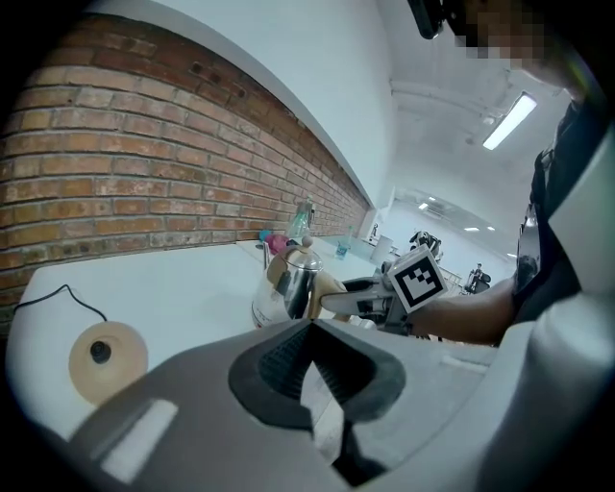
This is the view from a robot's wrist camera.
Point (341, 197) has a depth from the camera of 153.4 centimeters.
distance from point (341, 197) to point (190, 265) is roughly 148.0 centimeters
In the real scene, point (288, 347) and point (339, 129) are separated by 104.3 centimeters, point to point.
The picture puts point (293, 344) at a depth of 8.3 centimeters.
Point (382, 227) has a depth from the camera of 553.5 centimeters.
